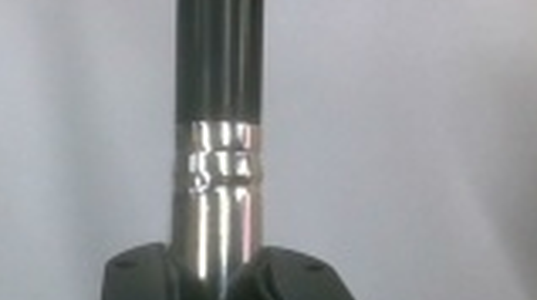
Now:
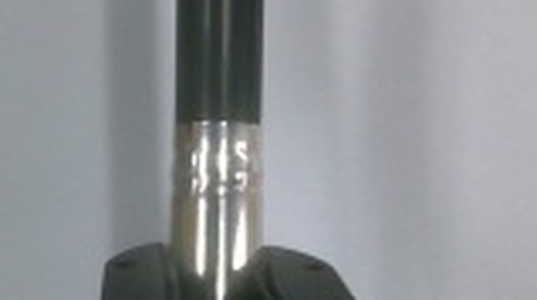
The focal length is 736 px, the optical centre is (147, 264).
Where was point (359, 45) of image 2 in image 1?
[129, 198]
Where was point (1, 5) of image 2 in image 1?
out of view
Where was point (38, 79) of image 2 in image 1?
out of view
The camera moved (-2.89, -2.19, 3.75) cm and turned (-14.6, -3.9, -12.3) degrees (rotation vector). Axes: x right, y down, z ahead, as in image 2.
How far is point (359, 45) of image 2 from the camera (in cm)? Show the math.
In image 1: (129, 198)
Lens distortion: small
Corrected for the turn = (129, 198) rotated by (14.6, 3.9, 12.3) degrees = (216, 4)
Parallax in x = 216 - 359 = -143 px
Pixels from centre = 216 - 147 = 69 px
Depth = (focal length * move right - pixels from centre * move ahead) / parallax = (736 * (-2.89) - 69 * 3.75) / (-143) = (-2127.04 - 258.75) / (-143) = -2385.79 / (-143) = 16.7 cm
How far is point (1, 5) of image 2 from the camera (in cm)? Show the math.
In image 1: out of view, so can't triangulate
Estimated depth: about 17.3 cm
